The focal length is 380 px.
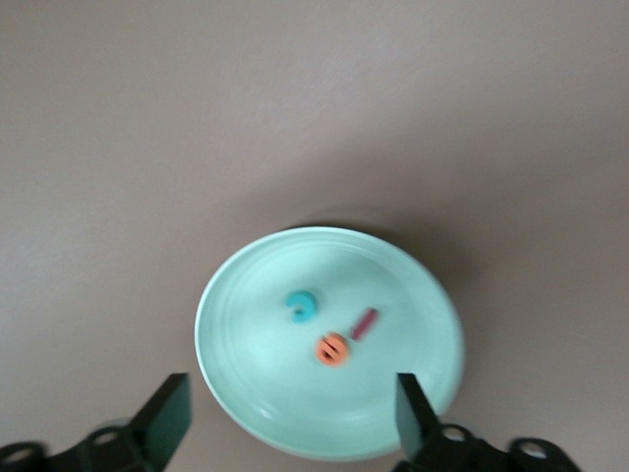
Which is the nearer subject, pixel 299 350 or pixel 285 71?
pixel 285 71

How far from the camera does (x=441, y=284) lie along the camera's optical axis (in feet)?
0.932

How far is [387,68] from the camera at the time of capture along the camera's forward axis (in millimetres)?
245

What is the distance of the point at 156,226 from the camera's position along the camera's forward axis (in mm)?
295

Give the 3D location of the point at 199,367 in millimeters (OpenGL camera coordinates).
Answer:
(-103, -110, -330)

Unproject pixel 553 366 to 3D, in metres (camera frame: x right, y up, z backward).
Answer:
(0.184, -0.098, -0.294)

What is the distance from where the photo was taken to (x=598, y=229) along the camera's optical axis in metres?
0.260

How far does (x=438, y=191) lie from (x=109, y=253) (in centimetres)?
26.0

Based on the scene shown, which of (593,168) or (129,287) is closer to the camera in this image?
(593,168)

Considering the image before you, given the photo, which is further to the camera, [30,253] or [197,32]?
[30,253]

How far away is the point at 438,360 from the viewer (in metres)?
0.284

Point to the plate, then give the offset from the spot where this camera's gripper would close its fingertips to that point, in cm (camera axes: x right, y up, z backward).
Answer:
[246,383], offset (-4.8, -5.6, -14.9)

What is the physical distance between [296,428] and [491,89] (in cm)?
29.5

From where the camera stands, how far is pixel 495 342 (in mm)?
293

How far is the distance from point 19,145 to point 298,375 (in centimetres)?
28.1

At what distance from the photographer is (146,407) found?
123 millimetres

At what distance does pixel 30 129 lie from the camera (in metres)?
0.283

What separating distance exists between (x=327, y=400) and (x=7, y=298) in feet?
0.959
